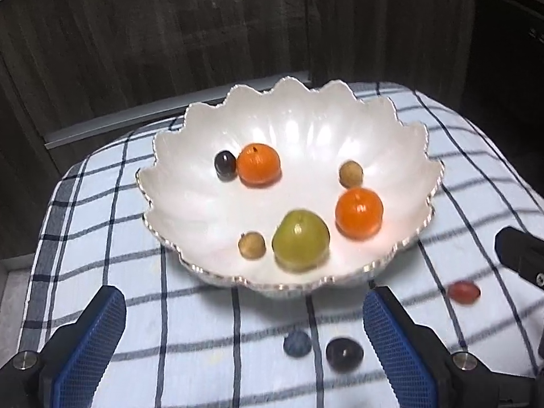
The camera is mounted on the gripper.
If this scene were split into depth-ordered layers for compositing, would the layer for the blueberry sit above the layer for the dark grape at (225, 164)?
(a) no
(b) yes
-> b
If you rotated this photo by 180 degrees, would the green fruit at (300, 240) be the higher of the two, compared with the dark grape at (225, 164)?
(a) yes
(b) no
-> a
